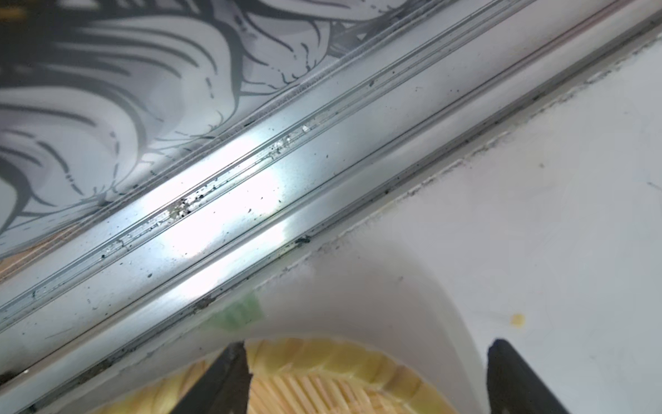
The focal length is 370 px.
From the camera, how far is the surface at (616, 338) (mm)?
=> Measured from the camera, the surface at (616, 338) is 133 mm away.
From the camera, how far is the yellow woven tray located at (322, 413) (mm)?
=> Measured from the camera, the yellow woven tray located at (322, 413) is 126 mm away.
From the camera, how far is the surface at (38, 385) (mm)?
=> Measured from the camera, the surface at (38, 385) is 172 mm away.
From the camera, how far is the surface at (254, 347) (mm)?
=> Measured from the camera, the surface at (254, 347) is 118 mm away.
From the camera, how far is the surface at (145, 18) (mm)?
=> Measured from the camera, the surface at (145, 18) is 61 mm away.
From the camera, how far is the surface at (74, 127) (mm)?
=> Measured from the camera, the surface at (74, 127) is 86 mm away.
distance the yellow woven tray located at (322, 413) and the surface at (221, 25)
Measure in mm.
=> The surface at (221, 25) lies at a distance from the yellow woven tray located at (322, 413) of about 108 mm.
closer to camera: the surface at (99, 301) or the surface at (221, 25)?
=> Between the surface at (99, 301) and the surface at (221, 25), the one that comes first in depth is the surface at (221, 25).
